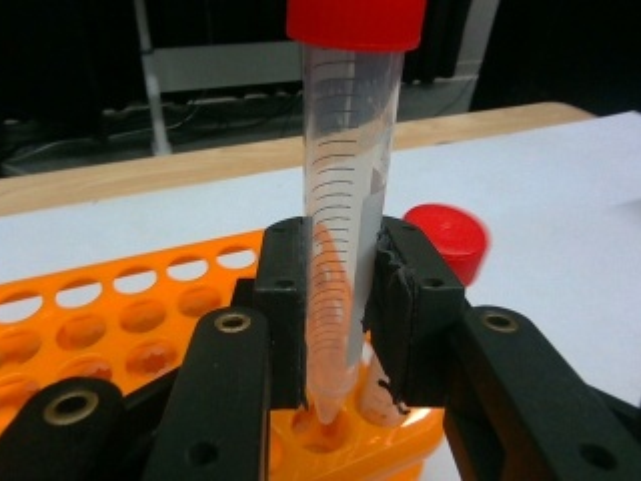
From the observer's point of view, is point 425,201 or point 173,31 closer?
point 425,201

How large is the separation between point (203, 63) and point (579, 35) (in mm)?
1165

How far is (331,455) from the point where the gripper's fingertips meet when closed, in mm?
59

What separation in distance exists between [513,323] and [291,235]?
0.145 ft

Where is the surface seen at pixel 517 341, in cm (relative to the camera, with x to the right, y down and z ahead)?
(2.9, 1.5, 6.6)

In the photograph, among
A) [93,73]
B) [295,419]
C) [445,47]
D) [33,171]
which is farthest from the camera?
[445,47]

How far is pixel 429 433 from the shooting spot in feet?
0.466

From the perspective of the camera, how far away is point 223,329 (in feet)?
0.223

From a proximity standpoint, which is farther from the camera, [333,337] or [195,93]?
[195,93]

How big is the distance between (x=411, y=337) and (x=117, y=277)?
0.496 feet

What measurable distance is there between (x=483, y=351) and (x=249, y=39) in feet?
6.425

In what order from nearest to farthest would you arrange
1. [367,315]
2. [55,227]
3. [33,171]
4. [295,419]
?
[367,315]
[295,419]
[55,227]
[33,171]

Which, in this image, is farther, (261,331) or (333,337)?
(333,337)

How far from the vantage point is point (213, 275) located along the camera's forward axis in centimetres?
18.9

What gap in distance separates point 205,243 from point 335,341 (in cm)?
12.7

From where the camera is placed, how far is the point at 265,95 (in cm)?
215.6

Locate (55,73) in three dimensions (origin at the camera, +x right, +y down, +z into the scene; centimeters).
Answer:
(-87.6, -55.2, 138.4)

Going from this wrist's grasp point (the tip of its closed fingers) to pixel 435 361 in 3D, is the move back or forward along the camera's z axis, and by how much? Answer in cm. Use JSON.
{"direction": "back", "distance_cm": 3.9}

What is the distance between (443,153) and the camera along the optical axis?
41.2 cm

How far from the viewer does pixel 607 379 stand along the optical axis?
221 millimetres

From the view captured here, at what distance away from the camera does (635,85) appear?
1.035m

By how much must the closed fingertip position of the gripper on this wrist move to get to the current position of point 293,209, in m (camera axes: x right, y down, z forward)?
(-0.024, -0.030, 0.205)

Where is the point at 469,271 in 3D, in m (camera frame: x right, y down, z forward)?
(0.034, 0.007, 0.101)

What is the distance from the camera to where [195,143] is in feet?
5.715

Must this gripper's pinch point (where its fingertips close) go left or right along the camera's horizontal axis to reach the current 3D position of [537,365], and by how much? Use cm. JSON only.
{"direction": "right", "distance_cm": 2.6}

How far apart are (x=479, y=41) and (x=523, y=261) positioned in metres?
2.588

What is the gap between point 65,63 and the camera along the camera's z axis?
1.345 m
